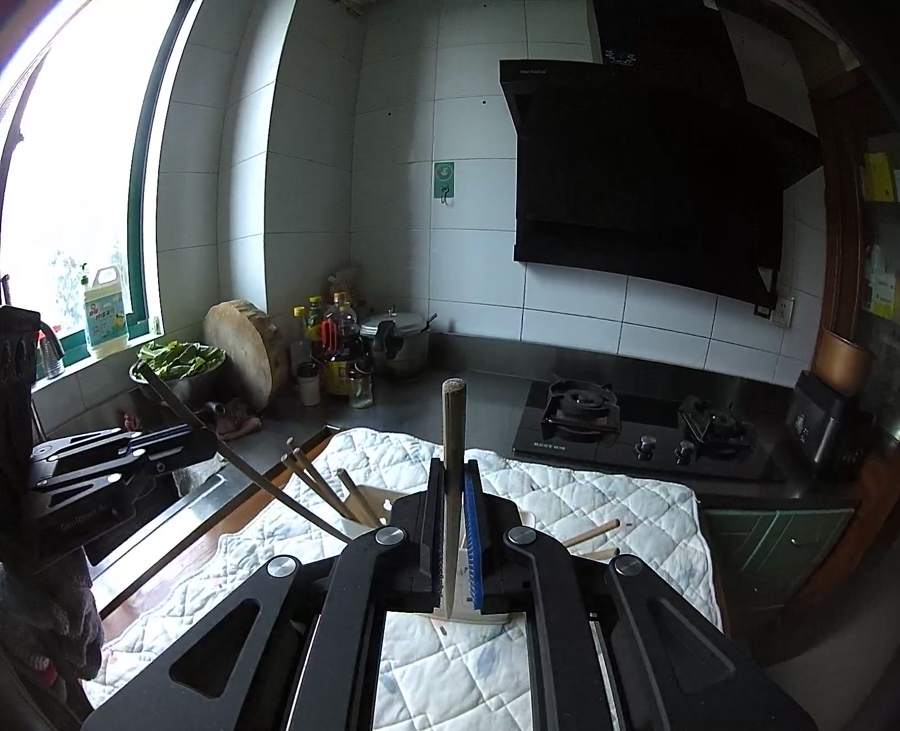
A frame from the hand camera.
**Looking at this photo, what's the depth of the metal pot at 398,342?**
Its depth is about 989 millimetres.

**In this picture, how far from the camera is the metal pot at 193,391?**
Maybe 666 millimetres.

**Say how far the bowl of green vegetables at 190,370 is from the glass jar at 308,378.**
I get 321 millimetres.

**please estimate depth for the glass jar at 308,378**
Roughly 868 millimetres.

